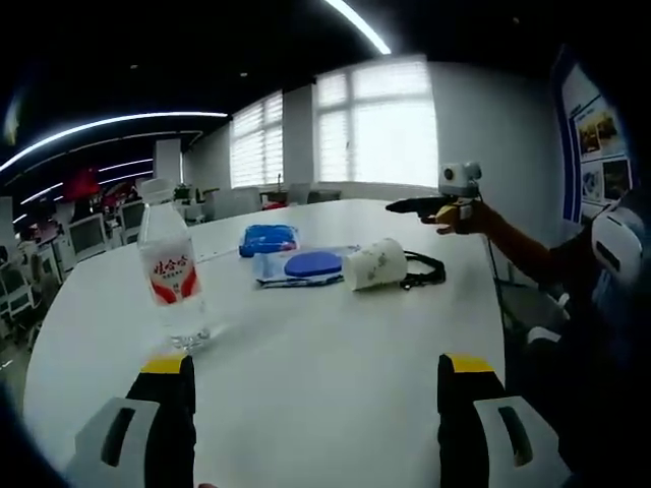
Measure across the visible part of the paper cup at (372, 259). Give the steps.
Actual size ≈ 5.7 cm
Edge pixels: (369, 246), (378, 283)
Size in the image = √((378 - 369)² + (283 - 246)²) = 38 px
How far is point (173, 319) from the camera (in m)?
0.17
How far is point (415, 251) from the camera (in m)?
0.49
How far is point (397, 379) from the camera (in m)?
0.16
